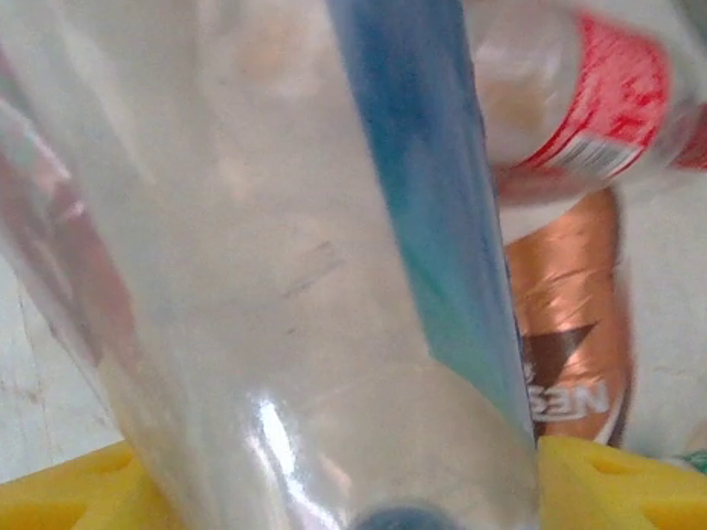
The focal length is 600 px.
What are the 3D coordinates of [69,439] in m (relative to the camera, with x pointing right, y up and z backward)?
(-0.090, -0.055, -0.190)

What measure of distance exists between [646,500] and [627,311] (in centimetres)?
14.8

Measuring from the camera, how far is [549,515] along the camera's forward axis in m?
0.088

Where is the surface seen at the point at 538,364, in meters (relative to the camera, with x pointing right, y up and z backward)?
(0.061, -0.033, -0.199)

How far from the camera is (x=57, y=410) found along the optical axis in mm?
189

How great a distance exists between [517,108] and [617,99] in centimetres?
3.6

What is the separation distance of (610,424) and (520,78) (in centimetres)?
12.2

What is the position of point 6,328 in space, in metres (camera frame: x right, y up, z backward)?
(-0.106, -0.019, -0.183)

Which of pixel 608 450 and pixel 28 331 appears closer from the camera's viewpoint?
pixel 608 450

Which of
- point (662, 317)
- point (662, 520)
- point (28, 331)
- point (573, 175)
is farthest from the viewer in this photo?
point (662, 317)

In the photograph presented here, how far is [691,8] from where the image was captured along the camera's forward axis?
294mm

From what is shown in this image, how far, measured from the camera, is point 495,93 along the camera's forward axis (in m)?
0.200

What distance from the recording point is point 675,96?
22.4cm

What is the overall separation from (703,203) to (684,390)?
0.095 meters

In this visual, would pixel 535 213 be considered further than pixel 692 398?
No

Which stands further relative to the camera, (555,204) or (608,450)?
(555,204)

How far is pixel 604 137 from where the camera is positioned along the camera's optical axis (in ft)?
0.694

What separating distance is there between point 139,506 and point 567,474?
0.181ft

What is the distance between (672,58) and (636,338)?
129 millimetres

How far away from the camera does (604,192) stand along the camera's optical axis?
0.194m

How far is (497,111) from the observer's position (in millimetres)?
204

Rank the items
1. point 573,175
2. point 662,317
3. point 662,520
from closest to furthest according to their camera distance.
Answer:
1. point 662,520
2. point 573,175
3. point 662,317

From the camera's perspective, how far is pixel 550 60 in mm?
197
